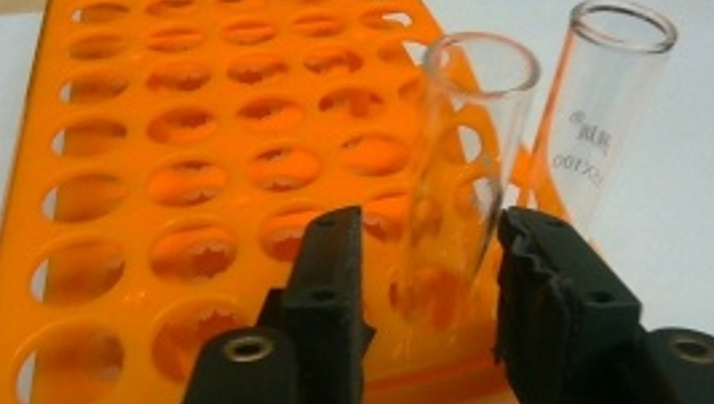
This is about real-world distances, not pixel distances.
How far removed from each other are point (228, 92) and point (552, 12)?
0.214 meters

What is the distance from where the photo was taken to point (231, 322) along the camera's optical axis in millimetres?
114

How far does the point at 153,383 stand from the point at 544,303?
0.207 feet

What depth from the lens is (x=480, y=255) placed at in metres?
0.086

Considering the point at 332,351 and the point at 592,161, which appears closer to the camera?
the point at 332,351

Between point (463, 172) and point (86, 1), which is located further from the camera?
point (86, 1)

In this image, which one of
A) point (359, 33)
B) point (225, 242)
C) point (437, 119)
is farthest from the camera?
point (359, 33)

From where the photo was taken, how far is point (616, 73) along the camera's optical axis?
0.290 ft

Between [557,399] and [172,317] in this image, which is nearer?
[557,399]

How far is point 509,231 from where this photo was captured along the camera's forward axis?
9.2 cm

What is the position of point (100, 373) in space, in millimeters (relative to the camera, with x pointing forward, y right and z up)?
(105, -46, -31)

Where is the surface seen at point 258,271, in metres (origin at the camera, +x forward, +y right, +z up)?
(0.119, -0.020, -0.014)

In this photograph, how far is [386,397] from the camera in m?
0.101

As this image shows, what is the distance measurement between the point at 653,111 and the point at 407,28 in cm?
12.4

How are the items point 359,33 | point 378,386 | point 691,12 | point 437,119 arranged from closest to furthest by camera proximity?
point 437,119, point 378,386, point 359,33, point 691,12

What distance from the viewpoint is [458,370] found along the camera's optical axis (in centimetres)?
10.3

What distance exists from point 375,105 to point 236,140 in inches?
1.58

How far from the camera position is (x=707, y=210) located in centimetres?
20.3

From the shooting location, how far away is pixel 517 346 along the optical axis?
0.282 feet

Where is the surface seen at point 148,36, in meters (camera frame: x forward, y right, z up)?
(0.187, -0.065, 0.052)

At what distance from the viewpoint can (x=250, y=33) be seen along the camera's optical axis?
19.3 centimetres

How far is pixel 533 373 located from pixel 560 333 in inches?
0.42

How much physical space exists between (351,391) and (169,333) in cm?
4.8
